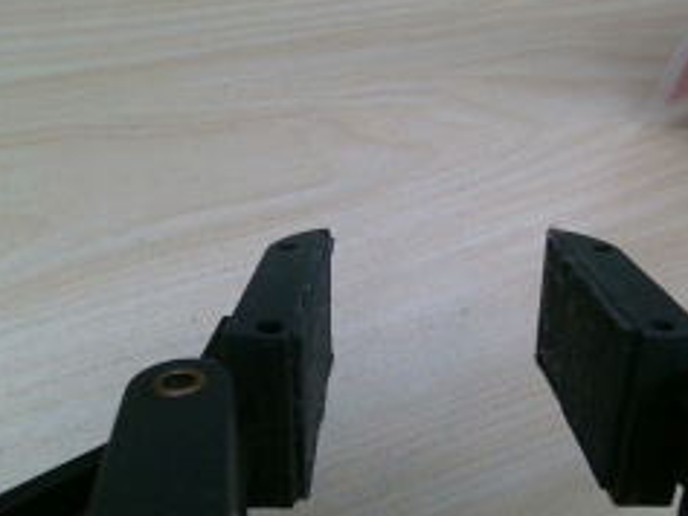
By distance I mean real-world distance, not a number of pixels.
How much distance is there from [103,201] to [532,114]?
12.8 centimetres

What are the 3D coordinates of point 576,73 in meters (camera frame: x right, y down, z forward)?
(0.079, -0.062, 0.209)

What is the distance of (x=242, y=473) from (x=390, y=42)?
17.3 cm

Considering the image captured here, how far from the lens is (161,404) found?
72mm

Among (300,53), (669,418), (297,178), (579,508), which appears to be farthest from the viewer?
(300,53)

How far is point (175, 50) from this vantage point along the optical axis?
0.201 metres

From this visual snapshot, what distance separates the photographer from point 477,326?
153 mm

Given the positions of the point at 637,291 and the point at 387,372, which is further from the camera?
the point at 387,372

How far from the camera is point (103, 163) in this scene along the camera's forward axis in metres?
0.174

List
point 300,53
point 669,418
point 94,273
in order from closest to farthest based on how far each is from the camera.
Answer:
1. point 669,418
2. point 94,273
3. point 300,53

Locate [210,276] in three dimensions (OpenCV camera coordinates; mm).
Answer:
(-32, 5, 157)

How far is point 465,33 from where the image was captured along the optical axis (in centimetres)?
21.7

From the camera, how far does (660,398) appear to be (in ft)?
0.251

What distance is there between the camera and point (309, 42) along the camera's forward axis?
0.681 ft

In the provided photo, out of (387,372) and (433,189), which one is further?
(433,189)

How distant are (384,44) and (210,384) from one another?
0.162 m

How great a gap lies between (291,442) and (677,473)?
0.052 meters

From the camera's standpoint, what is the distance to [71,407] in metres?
0.137

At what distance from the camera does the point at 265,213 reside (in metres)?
0.168

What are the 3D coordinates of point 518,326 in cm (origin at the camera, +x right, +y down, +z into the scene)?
(4.4, 1.7, 15.4)

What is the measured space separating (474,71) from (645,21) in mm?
79

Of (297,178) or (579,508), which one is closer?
(579,508)

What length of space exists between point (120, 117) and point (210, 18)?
0.165 ft
